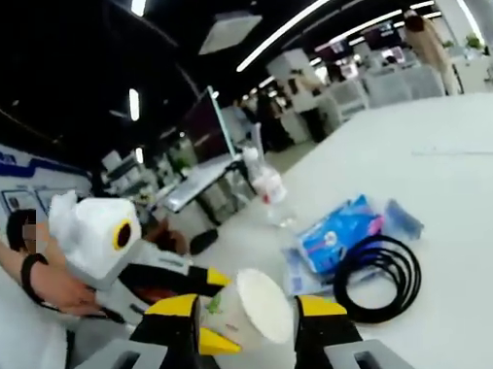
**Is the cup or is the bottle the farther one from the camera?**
bottle

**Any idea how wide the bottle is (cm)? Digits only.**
5.2

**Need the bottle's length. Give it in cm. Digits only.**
17.7

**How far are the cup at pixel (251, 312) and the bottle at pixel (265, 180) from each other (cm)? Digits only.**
28.6

